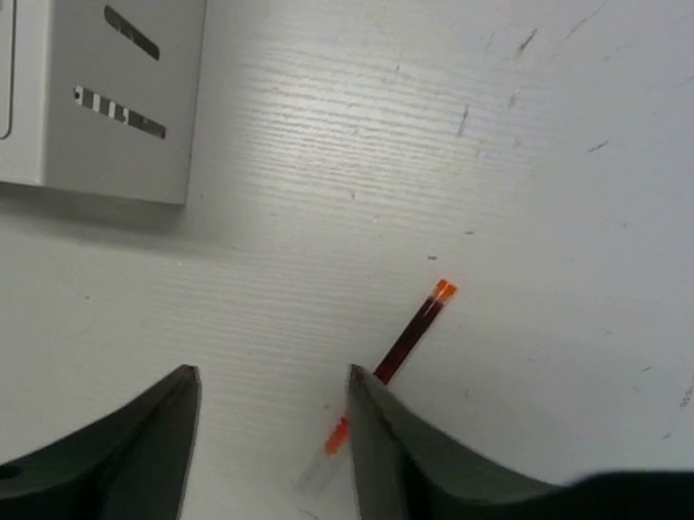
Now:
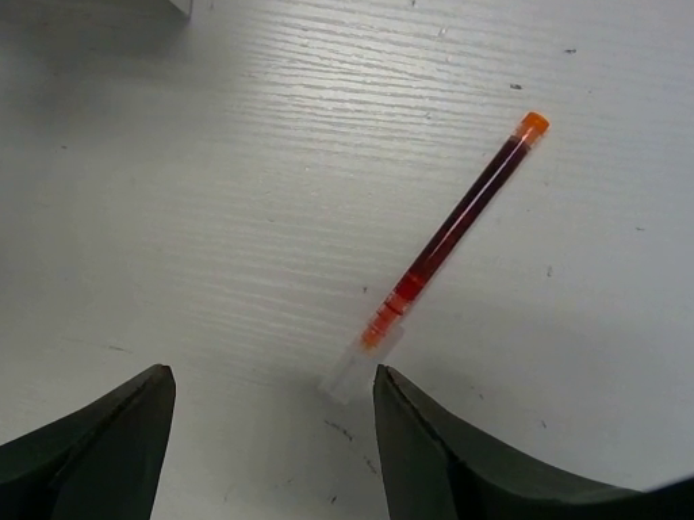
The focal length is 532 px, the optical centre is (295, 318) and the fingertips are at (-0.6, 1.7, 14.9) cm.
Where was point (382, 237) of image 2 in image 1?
[336, 367]
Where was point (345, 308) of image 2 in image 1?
[311, 421]
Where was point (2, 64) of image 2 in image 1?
[40, 237]
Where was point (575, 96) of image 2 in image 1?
[476, 264]
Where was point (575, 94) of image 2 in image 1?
[476, 262]
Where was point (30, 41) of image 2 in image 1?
[63, 221]
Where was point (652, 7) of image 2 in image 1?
[525, 205]
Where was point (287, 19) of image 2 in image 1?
[259, 207]
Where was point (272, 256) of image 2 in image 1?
[253, 381]
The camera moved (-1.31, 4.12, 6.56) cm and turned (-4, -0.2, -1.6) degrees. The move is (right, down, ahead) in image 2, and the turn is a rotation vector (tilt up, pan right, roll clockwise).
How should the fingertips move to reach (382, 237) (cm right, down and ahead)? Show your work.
Same point in image 1: (336, 367)
Lens distortion: small
Corrected for the turn = (336, 367) rotated by (4, 0.2, 1.6) degrees = (337, 331)
Shift in y = 331 - 237 = 94 px
Pixels from centre = 331 - 318 = 13 px
Depth = (focal length × move down - pixels from centre × move ahead) / shift = (532 × 4.12 - 13 × 6.56) / 94 = (2191.84 - 85.28) / 94 = 2106.56 / 94 = 22.4 cm
Right of the camera = (x - centre x) × depth / focal length = (382 - 295) × 22.4 / 532 = 3.7 cm
Down from the camera = (y - centre y) × depth / focal length = (237 - 318) × 22.4 / 532 = -3.4 cm
Offset = (right, down, depth) - fingertips = (3.7, -3.4, 22.4) - (-0.6, 1.7, 14.9) = (4.3, -5.1, 7.5) cm
Between the fingers? no
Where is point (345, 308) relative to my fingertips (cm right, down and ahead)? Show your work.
Same point in image 1: (311, 421)
Lens distortion: small
Corrected for the turn = (311, 421) rotated by (4, 0.2, 1.6) degrees = (310, 383)
Shift in y = 383 - 308 = 75 px
Pixels from centre = 383 - 318 = 65 px
Depth = (focal length × move down - pixels from centre × move ahead) / shift = (532 × 4.12 - 65 × 6.56) / 75 = (2191.84 - 426.4) / 75 = 1765.44 / 75 = 23.5 cm
Right of the camera = (x - centre x) × depth / focal length = (345 - 295) × 23.5 / 532 = 2.2 cm
Down from the camera = (y - centre y) × depth / focal length = (308 - 318) × 23.5 / 532 = -0.4 cm
Offset = (right, down, depth) - fingertips = (2.2, -0.4, 23.5) - (-0.6, 1.7, 14.9) = (2.8, -2.1, 8.6) cm
Between the fingers? no
